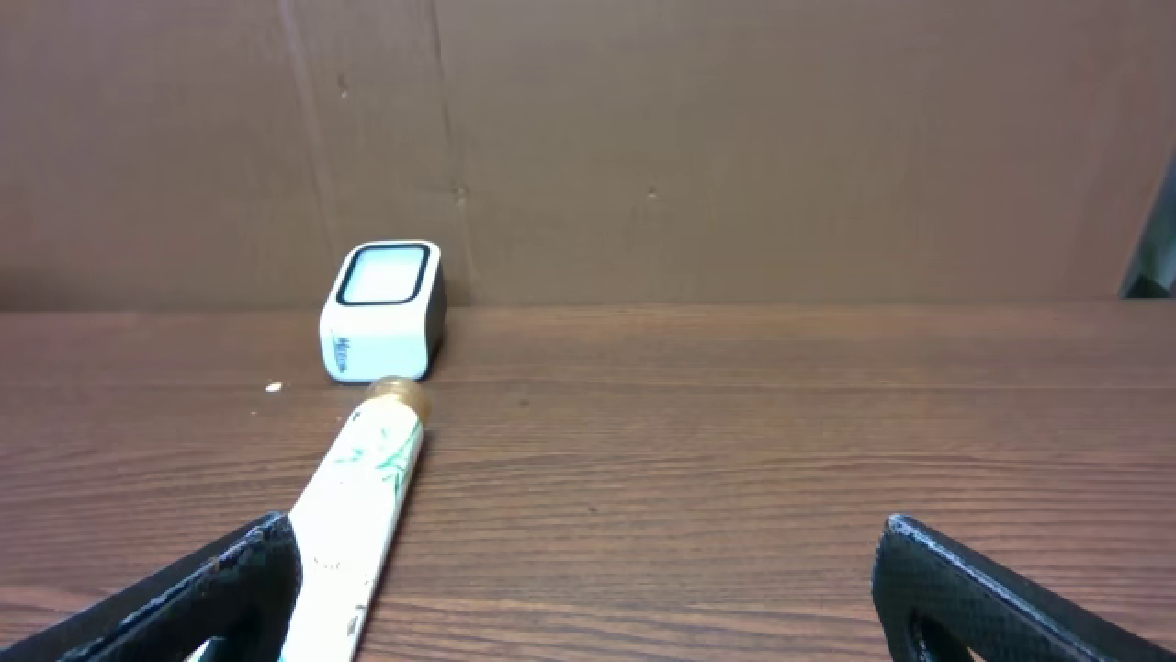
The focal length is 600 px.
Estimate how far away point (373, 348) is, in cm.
49.7
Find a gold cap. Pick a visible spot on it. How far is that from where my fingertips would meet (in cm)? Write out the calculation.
Where the fingertips would meet: pixel (581, 547), depth ≈ 9.5 cm
Gold cap: pixel (401, 388), depth ≈ 42.4 cm
Forward = object depth - fingertip depth = 42.4 - 9.5 = 32.9 cm
Right of the fingertips ≈ -12.9 cm
Down from the fingertips ≈ 0.9 cm
Total distance = sqrt(forward^2 + right^2 + down^2) = sqrt(32.9^2 + (-12.9)^2 + 0.9^2) = 35.4 cm
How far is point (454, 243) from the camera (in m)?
0.634
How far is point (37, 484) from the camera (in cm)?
41.0
